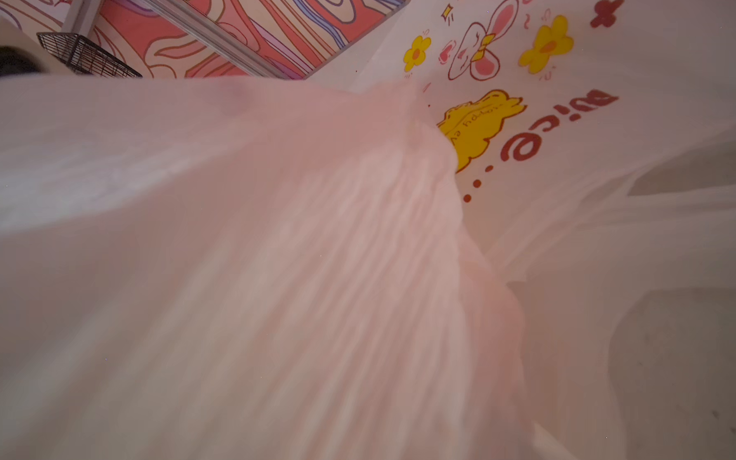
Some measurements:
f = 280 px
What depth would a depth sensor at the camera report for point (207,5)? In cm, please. 52.7 centimetres.
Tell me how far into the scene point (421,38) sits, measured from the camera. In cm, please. 34.9 centimetres.
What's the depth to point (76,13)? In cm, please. 42.7 centimetres.
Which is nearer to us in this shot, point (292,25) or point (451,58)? Point (451,58).
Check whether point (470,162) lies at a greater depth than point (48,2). No.
